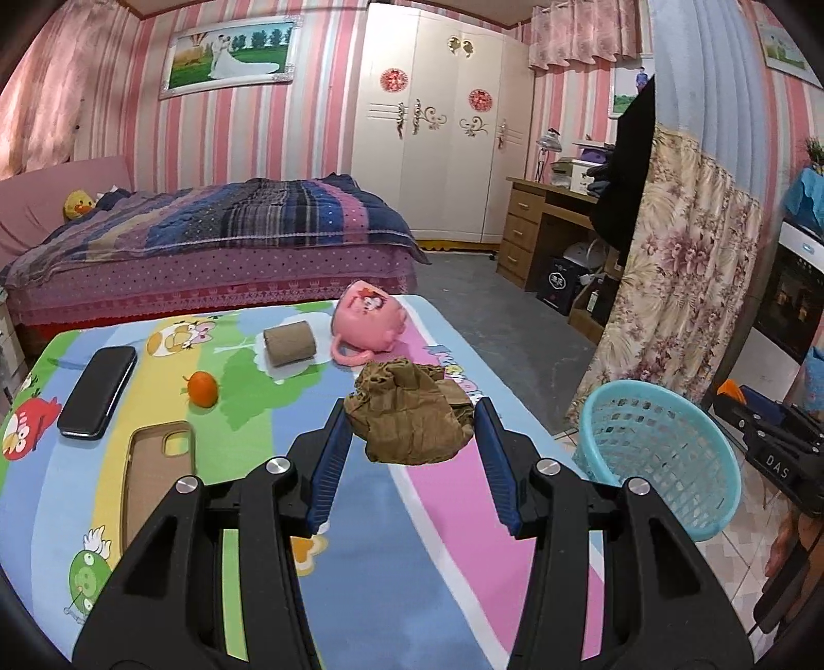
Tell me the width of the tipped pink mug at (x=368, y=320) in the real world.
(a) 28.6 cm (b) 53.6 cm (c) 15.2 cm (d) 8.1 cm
d
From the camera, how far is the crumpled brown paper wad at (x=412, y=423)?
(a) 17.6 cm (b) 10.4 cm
b
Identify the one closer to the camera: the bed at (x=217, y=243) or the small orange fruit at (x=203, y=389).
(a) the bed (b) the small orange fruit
b
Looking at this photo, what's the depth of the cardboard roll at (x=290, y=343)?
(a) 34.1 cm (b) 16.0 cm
a
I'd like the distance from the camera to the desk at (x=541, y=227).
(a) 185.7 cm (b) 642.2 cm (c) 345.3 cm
a
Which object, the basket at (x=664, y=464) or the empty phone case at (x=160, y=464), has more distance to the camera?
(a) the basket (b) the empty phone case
a
